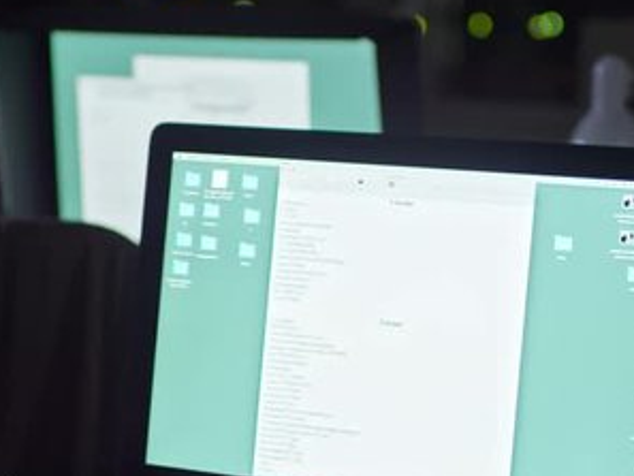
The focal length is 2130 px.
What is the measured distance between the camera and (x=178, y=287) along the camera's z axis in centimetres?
193

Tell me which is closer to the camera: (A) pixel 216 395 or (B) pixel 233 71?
(A) pixel 216 395

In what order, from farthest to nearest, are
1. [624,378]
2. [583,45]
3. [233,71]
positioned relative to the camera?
[583,45] → [233,71] → [624,378]

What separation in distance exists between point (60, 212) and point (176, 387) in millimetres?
1477

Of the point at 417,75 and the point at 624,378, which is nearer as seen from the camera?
the point at 624,378

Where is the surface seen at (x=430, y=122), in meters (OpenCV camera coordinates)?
(0.34, -0.35, 6.40)

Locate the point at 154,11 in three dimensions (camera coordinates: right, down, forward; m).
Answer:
(-0.25, -0.34, 3.25)

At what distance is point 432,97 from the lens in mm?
6539

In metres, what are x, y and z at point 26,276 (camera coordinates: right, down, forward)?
(-0.35, 0.05, 2.56)

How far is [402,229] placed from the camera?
1.84m

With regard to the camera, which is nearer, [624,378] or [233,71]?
[624,378]

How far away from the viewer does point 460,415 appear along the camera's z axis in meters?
1.81

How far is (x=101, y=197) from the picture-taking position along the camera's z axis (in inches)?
131

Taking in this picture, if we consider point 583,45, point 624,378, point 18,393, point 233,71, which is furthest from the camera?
point 583,45

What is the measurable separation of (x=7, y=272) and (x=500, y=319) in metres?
0.93

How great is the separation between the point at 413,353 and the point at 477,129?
449cm

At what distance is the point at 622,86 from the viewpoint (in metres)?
3.38

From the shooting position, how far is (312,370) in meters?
1.86

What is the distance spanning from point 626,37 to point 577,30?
0.24 metres

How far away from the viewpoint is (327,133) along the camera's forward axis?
187 centimetres

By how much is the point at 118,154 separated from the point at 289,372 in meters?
1.48

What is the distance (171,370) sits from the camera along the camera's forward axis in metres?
1.93

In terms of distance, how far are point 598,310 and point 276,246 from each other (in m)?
0.30
